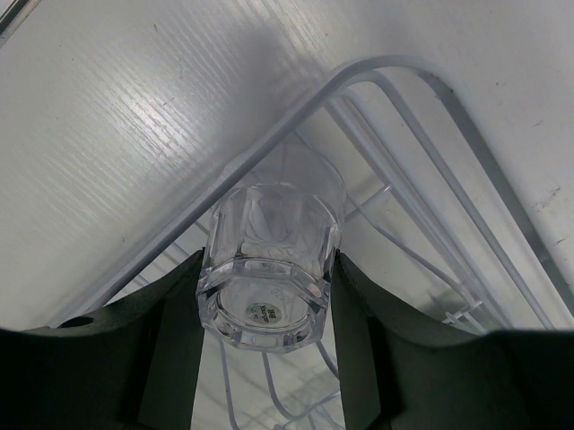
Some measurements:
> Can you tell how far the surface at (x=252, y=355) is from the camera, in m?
About 0.260 metres.
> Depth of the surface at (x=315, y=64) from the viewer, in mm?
About 177 millimetres.
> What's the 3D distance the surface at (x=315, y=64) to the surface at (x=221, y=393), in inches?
About 9.7 inches.
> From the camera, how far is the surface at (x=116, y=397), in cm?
About 6.5 centimetres.
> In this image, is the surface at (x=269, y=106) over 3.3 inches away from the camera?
Yes.
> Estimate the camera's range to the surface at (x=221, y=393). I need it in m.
About 0.276 metres.
